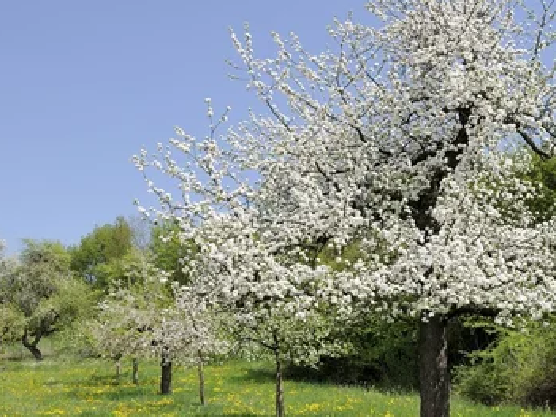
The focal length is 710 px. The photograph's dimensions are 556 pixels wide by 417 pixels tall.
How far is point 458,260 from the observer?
1096cm

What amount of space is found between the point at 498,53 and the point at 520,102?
1113 mm

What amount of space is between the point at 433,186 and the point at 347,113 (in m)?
2.14

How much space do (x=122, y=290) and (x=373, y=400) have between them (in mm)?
17046

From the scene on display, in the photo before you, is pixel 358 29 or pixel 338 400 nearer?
pixel 358 29

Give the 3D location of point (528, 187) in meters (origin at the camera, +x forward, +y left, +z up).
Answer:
(14.00, -5.06, 0.42)

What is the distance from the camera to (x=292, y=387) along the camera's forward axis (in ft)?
112

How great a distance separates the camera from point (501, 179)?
13.3 m

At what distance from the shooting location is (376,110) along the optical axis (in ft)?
44.8

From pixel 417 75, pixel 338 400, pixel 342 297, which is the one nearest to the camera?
pixel 342 297

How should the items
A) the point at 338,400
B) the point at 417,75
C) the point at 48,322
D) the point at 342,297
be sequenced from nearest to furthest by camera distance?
the point at 342,297 < the point at 417,75 < the point at 338,400 < the point at 48,322

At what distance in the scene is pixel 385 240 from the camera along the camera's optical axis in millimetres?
12267

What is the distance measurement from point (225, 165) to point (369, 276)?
394 cm

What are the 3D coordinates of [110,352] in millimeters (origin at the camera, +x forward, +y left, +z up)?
(36017, 8282, -7164)

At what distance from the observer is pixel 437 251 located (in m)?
11.0

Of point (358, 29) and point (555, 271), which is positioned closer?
point (555, 271)

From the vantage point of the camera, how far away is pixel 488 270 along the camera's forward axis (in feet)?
37.1

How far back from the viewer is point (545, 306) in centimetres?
1064

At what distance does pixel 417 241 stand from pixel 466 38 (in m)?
3.95

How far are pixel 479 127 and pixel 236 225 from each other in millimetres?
4724

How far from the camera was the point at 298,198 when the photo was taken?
40.7 ft

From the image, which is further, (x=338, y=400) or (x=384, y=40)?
(x=338, y=400)

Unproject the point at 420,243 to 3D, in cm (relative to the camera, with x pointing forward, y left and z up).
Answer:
(1222, -249, -61)
